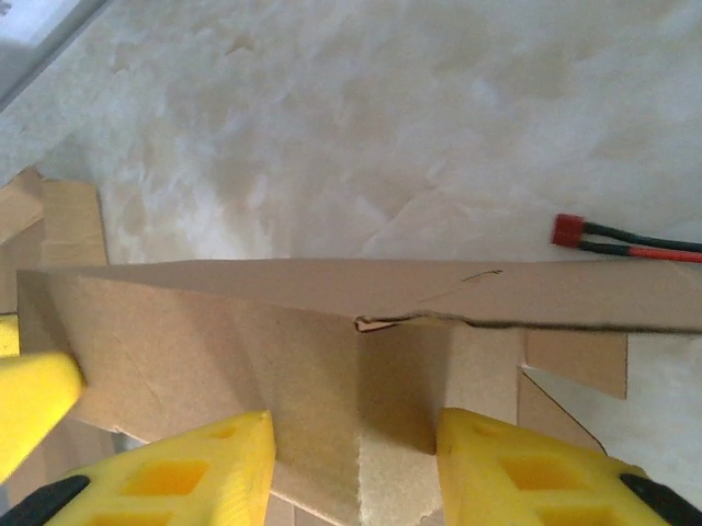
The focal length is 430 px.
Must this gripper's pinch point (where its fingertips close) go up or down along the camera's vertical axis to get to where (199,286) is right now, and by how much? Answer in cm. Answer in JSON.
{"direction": "up", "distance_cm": 3.0}

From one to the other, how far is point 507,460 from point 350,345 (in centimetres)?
3.3

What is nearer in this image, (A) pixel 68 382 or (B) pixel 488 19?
(A) pixel 68 382

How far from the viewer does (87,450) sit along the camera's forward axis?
0.440 metres

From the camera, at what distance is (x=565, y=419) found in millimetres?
196

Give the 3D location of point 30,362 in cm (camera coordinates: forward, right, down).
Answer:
(12.3, -9.3, 2.7)

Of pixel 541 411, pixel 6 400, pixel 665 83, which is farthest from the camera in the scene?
pixel 541 411

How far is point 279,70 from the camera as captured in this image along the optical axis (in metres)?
0.283

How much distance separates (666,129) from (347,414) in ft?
0.579

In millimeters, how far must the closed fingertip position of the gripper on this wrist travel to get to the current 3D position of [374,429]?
10

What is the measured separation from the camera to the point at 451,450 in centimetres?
7.9

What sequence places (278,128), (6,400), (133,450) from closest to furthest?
(133,450) → (6,400) → (278,128)

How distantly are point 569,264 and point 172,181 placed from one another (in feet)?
0.981

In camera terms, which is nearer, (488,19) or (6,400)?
(6,400)

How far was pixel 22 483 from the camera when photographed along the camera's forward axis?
52.1cm

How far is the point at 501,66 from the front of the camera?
206mm

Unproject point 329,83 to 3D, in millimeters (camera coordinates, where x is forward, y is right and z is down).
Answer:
(262, -13, -112)

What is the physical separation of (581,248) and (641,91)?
0.223 ft

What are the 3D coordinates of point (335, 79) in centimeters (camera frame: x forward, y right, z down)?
(25.9, -1.0, -11.3)

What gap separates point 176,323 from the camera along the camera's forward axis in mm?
112

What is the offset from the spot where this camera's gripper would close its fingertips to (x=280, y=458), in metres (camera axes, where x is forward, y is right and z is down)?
(0.002, -0.016, 0.007)

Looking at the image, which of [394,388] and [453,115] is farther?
[453,115]

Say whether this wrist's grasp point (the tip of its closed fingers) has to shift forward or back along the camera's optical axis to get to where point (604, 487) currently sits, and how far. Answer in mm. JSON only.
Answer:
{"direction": "back", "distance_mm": 33}

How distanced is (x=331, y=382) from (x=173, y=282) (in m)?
0.069

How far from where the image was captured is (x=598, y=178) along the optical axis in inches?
7.30

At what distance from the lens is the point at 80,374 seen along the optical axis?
5.36 inches

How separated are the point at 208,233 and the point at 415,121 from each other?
0.179m
